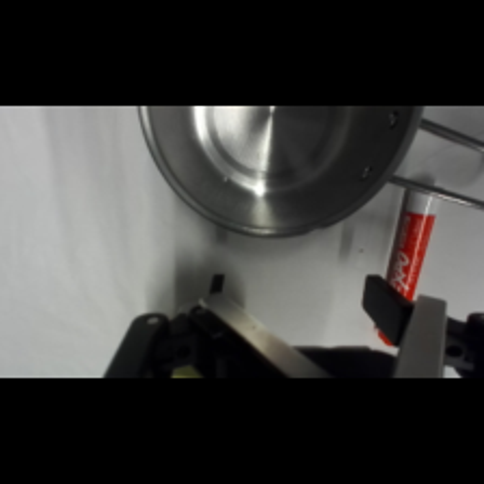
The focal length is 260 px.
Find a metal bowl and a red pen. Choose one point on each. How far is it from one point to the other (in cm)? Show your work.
Metal bowl: pixel (271, 163), depth: about 17.5 cm
Red pen: pixel (411, 251), depth: about 17.5 cm
Difference across the image: about 11.1 cm
Depth difference = 17.5 - 17.5 = 0.0 cm
Straight-line distance = sqrt(difference across the image^2 + depth difference^2) = sqrt(11.1^2 + 0.0^2) = 11.1 cm
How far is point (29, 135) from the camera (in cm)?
17.9
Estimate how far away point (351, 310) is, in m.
0.211
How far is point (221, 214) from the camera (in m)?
0.146
